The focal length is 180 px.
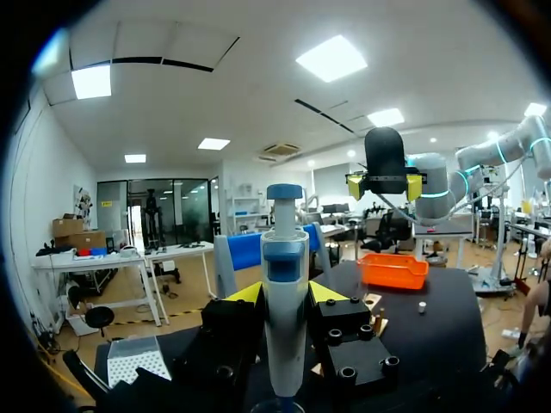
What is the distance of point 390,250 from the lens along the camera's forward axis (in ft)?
10.308

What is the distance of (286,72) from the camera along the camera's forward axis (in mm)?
1631

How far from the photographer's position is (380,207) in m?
4.341

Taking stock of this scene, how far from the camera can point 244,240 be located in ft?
1.212

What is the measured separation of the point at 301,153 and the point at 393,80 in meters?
3.488

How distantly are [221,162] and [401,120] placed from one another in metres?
4.626

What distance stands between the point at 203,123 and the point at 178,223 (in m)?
3.628

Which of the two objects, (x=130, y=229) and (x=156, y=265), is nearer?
(x=156, y=265)

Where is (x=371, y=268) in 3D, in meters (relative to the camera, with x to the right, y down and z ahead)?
(0.335, 0.206, 0.631)

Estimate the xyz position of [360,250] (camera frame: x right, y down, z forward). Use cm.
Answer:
(164.9, 77.1, 371.5)

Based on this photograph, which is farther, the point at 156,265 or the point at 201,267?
the point at 201,267

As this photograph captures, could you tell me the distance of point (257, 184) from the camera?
5450 mm

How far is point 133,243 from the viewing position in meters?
4.015

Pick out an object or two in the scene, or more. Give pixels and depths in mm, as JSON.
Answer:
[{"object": "pipette", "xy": [285, 284], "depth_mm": 93}]

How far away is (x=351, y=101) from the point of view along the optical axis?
2227 mm

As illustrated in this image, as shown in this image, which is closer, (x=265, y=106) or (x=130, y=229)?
(x=265, y=106)

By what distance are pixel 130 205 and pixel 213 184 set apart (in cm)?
291.4

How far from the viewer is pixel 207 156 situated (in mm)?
4344
